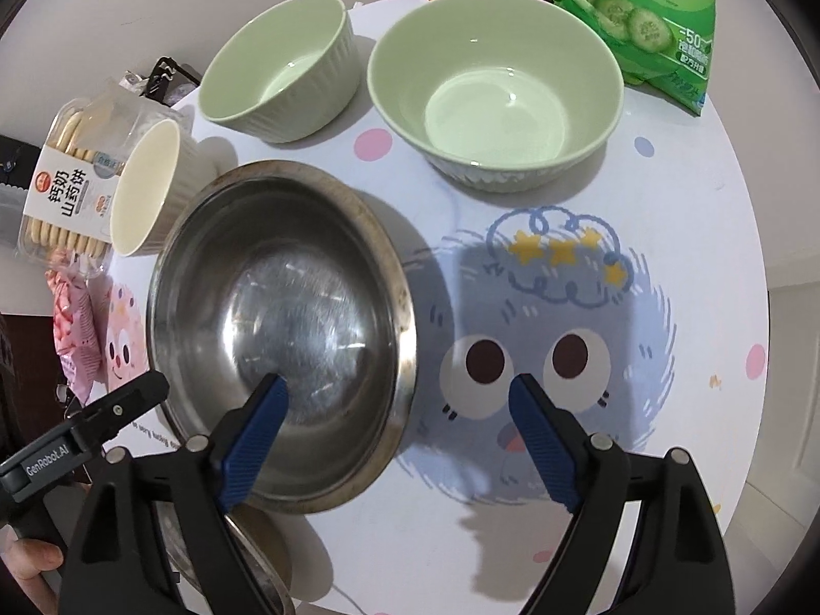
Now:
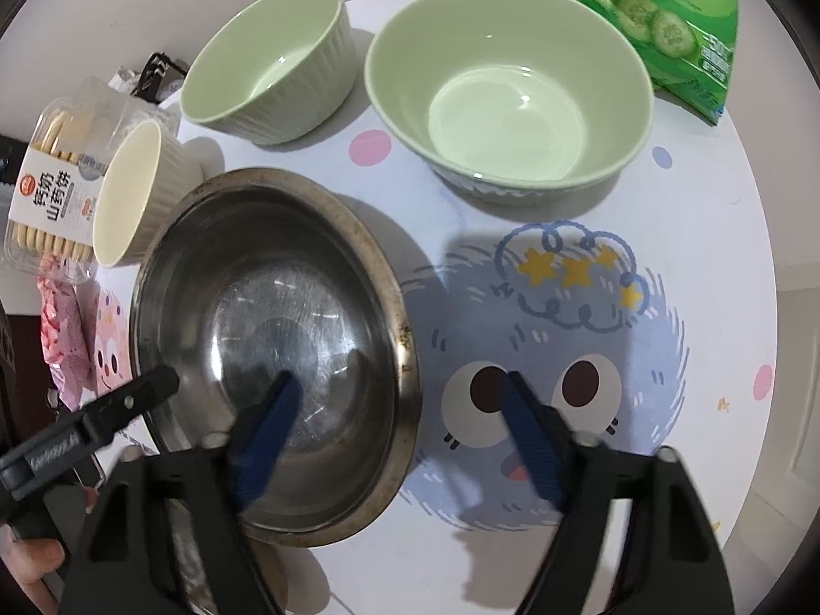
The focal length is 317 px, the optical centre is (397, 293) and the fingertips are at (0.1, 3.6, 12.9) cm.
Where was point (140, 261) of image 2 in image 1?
[158, 250]
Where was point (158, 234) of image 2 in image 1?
[176, 224]
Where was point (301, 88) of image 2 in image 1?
[310, 90]
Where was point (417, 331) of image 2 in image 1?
[417, 308]
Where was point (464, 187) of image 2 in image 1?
[457, 177]
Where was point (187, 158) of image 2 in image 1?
[201, 155]
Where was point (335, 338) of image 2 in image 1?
[342, 317]
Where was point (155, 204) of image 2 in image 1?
[173, 196]
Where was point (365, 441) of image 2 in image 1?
[367, 413]
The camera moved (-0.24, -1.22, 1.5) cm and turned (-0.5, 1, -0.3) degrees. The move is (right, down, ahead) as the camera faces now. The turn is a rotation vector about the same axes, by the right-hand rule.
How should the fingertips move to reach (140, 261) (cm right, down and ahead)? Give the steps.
Same point in image 1: (158, 250)
Lens distortion: too large to triangulate
Depth by eye ≈ 17.1 cm
Right of the camera ≈ -18.5 cm
Down from the camera ≈ -2.3 cm
From the fingertips = (right, down, depth) − fingertips = (-18.5, -2.3, 17.1) − (0.1, 3.6, 12.9) = (-18.6, -5.9, 4.2) cm
Between the fingers? no
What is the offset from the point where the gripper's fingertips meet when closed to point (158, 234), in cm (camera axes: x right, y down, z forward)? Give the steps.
Same point in image 1: (176, 224)
Lens distortion: too large to triangulate
Depth by eye ≈ 14.1 cm
Right of the camera ≈ -13.7 cm
Down from the camera ≈ -3.4 cm
From the fingertips = (right, down, depth) − fingertips = (-13.7, -3.4, 14.1) − (0.1, 3.6, 12.9) = (-13.8, -7.0, 1.2) cm
Between the fingers? no
